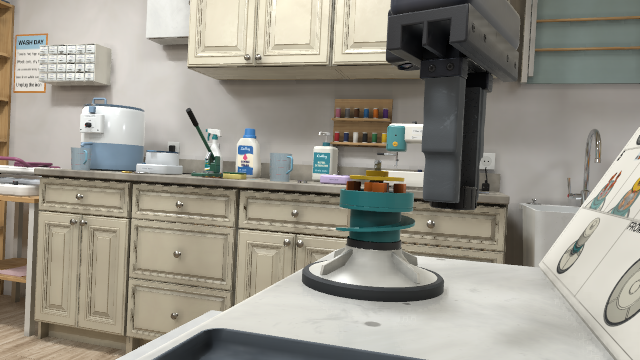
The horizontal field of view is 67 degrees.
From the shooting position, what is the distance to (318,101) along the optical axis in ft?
8.950

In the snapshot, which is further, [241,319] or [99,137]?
[99,137]

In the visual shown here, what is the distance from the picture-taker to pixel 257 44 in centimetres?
246.6

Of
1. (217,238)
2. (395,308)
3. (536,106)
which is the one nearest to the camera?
(395,308)

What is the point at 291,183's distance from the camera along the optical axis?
2.108 metres

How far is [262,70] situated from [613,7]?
172.2 cm

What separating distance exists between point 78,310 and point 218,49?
1516 millimetres

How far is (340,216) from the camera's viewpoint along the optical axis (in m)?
2.073

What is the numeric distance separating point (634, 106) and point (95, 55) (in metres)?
2.970

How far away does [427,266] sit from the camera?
63.5 cm

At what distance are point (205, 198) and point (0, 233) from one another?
6.670ft

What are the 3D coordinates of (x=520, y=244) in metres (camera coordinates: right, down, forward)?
(0.998, 0.321, 2.427)

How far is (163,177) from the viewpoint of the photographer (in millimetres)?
2290

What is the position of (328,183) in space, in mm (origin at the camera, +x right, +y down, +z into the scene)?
(39, 16, 2232)

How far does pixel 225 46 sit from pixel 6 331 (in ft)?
6.457

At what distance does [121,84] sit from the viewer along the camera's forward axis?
3106 mm

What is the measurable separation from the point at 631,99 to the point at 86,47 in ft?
9.925

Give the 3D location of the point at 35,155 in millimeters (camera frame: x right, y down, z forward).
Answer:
(-1931, -166, 3308)

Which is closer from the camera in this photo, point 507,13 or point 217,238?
point 507,13

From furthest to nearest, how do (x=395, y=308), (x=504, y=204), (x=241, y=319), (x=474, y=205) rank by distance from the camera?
1. (x=504, y=204)
2. (x=395, y=308)
3. (x=241, y=319)
4. (x=474, y=205)

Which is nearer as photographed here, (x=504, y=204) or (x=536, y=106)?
(x=504, y=204)

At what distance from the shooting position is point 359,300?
1.470 ft

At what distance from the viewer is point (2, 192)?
2.704m
